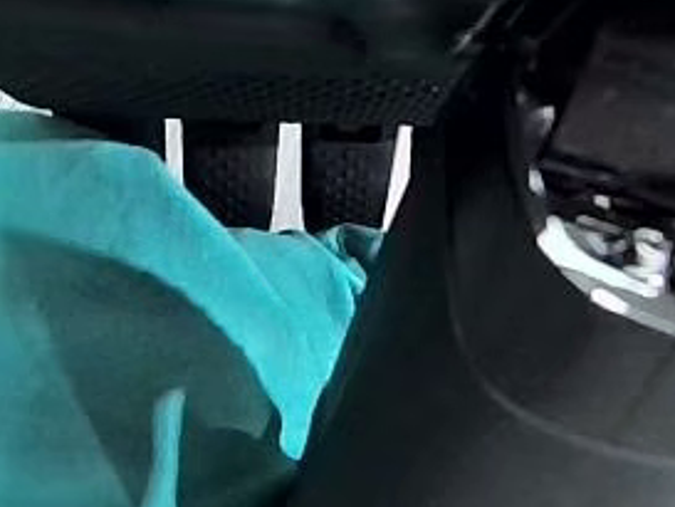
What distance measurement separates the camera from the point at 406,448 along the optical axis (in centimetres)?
7.0

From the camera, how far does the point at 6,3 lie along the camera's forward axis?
0.198ft

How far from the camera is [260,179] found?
0.12 metres

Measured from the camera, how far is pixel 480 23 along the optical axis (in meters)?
0.06

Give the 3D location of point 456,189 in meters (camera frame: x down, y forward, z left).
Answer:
(-0.006, 0.065, -0.010)

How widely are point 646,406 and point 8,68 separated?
2.59 inches

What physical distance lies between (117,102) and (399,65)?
1.35 inches

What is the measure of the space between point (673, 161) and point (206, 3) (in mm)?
41

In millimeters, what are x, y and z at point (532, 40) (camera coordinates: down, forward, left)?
(-18, 64, -16)

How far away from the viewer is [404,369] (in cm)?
6.9

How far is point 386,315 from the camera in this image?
7.1 centimetres

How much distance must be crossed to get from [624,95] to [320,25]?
0.03 meters

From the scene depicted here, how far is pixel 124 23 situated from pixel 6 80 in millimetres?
23

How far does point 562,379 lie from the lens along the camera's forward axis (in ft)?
0.19

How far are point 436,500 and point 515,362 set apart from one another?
17 mm

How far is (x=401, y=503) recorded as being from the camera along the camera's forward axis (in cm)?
7.1

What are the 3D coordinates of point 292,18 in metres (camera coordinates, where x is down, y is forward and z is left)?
(-0.019, 0.062, 0.004)

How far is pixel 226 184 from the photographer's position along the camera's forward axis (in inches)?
4.73
